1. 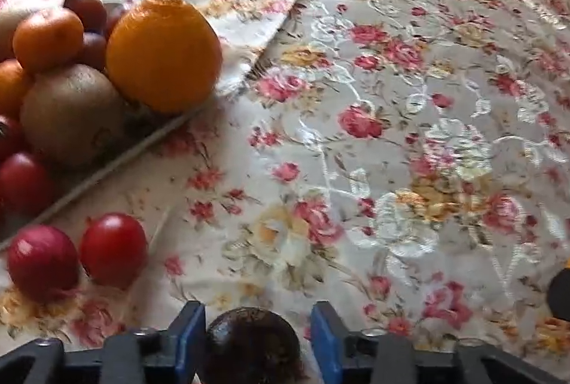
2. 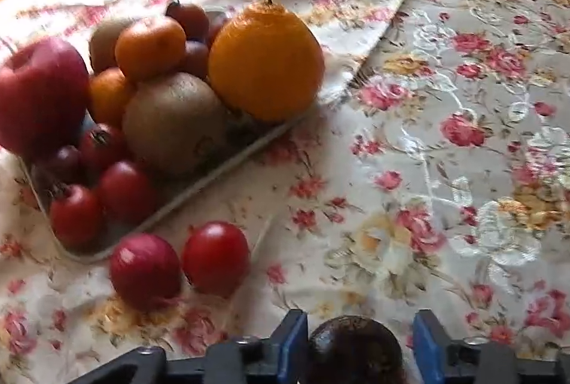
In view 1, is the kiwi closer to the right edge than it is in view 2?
no
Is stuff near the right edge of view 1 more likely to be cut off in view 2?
yes
